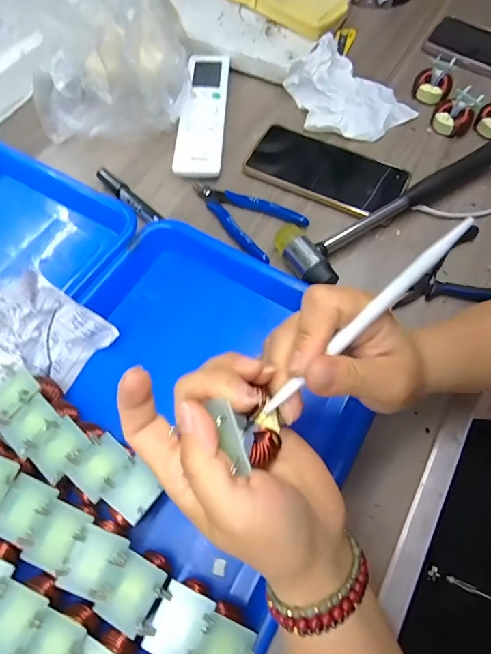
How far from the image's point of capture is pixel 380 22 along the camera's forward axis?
58.5cm

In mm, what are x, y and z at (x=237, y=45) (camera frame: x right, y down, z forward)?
(-9, -334, 486)

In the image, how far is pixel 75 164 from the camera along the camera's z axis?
466mm

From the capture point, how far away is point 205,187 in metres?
0.425

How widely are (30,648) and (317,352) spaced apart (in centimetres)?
23.0

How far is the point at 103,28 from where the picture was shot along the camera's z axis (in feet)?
1.128

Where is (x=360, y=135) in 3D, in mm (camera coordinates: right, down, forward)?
(130, -216, 459)

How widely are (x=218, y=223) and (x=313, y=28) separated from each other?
28.5 cm

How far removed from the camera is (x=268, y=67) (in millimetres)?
488

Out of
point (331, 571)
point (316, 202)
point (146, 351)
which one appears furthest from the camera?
point (316, 202)

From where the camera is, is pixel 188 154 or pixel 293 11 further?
pixel 293 11

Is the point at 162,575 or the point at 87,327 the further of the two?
the point at 87,327

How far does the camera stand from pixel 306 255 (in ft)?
1.184

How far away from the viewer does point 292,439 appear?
8.55 inches

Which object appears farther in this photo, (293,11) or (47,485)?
(293,11)

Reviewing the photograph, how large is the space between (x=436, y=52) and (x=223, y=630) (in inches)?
25.73

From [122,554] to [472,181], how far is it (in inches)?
18.50

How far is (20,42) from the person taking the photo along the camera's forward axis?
464 mm

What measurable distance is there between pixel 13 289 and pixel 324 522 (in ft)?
0.795

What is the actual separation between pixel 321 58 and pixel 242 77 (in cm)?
10.0

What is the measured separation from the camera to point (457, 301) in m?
0.372

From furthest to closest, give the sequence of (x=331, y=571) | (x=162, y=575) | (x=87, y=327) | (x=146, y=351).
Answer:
(x=146, y=351)
(x=87, y=327)
(x=162, y=575)
(x=331, y=571)

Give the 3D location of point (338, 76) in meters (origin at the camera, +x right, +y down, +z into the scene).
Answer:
(0.107, -0.288, 0.471)
